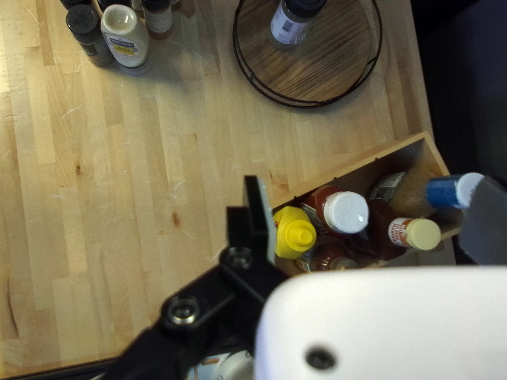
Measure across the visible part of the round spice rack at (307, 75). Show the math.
Real size ~ 24.5 cm
Opposite edges: (235, 54), (379, 54)
Size in the image = 379 - 235 = 144 px
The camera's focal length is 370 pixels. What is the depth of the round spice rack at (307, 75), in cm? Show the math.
Depth = focal length * real size / size in the image = 370 * 24.5 / 144 = 63.0 cm
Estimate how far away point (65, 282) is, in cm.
57.5
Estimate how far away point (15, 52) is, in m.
0.59
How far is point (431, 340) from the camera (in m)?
0.07
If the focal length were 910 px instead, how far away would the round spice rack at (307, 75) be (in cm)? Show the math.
Depth = focal length * real size / size in the image = 910 * 24.5 / 144 = 154.8 cm
